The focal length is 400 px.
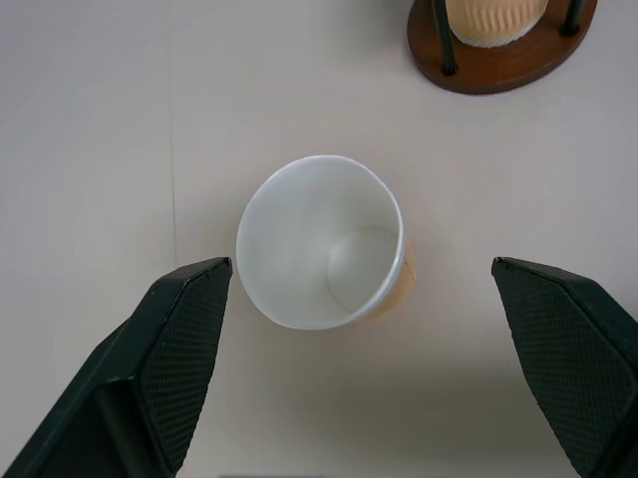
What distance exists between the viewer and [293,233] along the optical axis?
0.211 meters

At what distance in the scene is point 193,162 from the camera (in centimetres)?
30.4

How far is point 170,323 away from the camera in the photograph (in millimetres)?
66

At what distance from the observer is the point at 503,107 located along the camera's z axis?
0.739 ft

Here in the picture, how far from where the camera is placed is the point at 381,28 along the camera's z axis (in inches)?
10.37

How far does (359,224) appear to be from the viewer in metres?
0.228

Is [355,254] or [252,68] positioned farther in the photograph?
[252,68]

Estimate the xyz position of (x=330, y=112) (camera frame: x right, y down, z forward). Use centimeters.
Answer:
(0.7, -8.8, 26.6)

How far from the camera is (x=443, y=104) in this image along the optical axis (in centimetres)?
23.9

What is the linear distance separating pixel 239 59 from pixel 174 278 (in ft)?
0.909

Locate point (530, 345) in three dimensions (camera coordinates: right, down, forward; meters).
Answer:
(0.046, 0.023, 0.085)

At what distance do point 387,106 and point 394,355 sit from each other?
0.154 m

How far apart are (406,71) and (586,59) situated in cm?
10.0

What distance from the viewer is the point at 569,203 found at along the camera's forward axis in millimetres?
204

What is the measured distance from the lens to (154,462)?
6.4cm

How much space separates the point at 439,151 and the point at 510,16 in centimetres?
8.2

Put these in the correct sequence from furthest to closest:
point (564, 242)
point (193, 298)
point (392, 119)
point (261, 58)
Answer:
point (261, 58) → point (392, 119) → point (564, 242) → point (193, 298)

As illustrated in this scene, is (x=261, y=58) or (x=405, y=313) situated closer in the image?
(x=405, y=313)

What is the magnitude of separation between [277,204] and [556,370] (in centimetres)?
14.2

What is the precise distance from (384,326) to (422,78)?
0.156m

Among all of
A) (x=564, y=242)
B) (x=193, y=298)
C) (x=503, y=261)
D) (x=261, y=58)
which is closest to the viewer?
(x=193, y=298)

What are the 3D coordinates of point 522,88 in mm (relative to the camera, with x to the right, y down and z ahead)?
(117, -88, 223)
